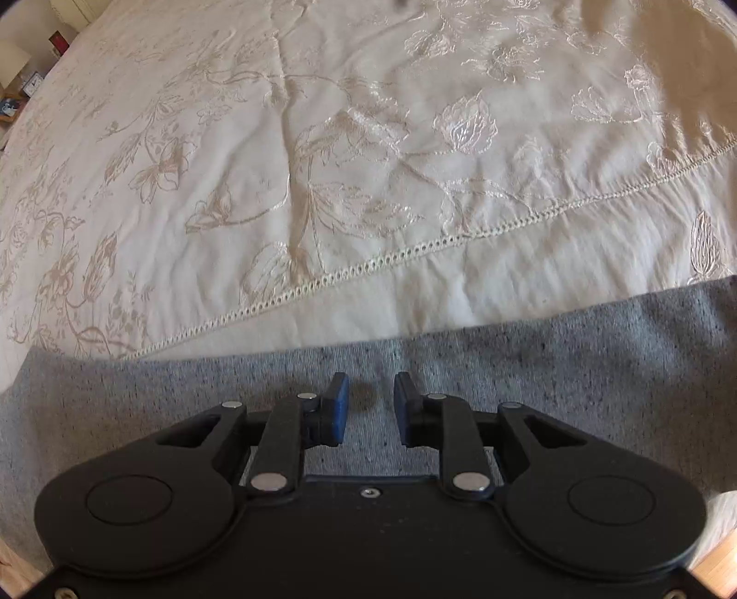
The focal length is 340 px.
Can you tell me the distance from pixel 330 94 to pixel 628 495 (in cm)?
31.3

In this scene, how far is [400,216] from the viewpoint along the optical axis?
0.696ft

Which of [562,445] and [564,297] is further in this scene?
[564,297]

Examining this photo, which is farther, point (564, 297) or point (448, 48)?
point (448, 48)

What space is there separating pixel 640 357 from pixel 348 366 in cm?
18.1

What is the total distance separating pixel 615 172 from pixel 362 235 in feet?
0.67

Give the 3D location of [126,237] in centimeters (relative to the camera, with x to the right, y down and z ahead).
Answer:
(-21.6, -5.6, 24.3)

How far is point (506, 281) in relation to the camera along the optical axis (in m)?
0.19

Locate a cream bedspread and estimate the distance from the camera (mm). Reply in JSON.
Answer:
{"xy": [322, 161], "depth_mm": 233}

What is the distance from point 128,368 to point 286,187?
17.2cm

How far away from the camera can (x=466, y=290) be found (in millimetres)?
193

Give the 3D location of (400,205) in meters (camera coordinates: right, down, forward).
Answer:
(0.018, -0.061, 0.214)

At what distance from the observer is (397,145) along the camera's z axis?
9.06 inches

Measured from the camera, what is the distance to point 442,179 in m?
0.22

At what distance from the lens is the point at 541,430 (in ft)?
0.27

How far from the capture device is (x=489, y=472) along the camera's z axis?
63 millimetres

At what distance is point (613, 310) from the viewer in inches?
6.90
